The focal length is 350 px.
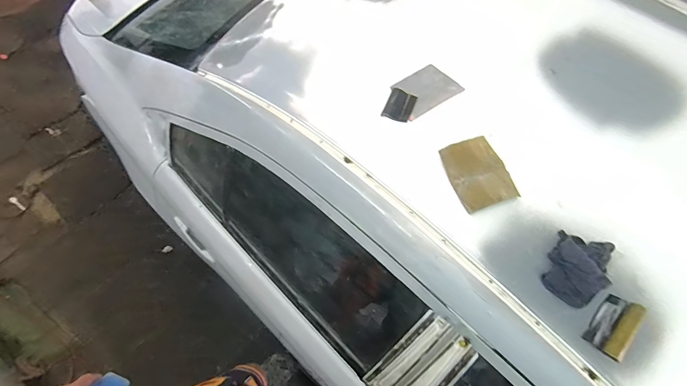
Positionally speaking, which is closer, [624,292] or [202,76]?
[624,292]

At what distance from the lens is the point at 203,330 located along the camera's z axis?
1807mm

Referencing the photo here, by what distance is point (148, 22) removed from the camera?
127.3 cm

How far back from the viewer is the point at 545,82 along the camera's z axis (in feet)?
2.43

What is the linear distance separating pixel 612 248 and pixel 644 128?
307 millimetres

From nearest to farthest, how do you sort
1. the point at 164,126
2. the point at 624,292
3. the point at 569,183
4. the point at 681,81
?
the point at 624,292 < the point at 569,183 < the point at 681,81 < the point at 164,126

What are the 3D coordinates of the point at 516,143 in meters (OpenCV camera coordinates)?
(0.342, -0.098, 0.687)

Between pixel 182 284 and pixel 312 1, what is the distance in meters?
1.64

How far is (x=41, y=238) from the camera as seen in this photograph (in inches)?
75.12

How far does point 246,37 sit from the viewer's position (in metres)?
0.87

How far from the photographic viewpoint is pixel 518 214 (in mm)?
623

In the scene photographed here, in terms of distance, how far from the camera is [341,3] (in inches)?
35.16

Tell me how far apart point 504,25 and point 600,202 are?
460 mm

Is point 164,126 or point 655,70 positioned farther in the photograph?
point 164,126

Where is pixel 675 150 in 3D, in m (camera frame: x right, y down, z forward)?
(0.658, -0.084, 0.690)

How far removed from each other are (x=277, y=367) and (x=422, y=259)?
841 millimetres

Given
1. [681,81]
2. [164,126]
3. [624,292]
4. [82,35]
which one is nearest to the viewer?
[624,292]

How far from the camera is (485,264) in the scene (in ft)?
2.04

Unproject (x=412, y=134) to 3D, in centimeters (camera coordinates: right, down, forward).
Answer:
(13.9, -11.8, 69.5)

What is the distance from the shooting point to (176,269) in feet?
6.39

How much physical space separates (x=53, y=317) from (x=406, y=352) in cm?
196.3

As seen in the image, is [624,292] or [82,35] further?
[82,35]

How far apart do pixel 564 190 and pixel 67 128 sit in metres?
2.78
